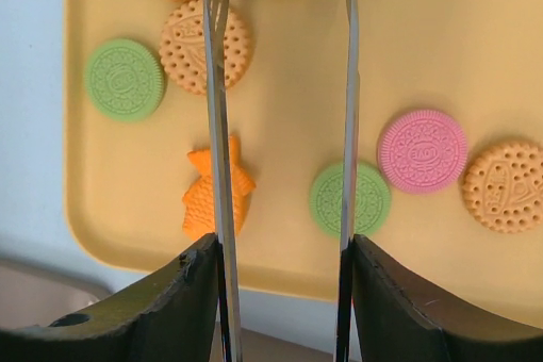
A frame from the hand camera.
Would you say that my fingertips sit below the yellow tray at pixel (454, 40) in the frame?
yes
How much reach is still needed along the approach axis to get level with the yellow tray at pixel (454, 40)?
10.9 centimetres
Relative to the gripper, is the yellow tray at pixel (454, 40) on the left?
no
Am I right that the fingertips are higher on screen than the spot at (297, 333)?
yes
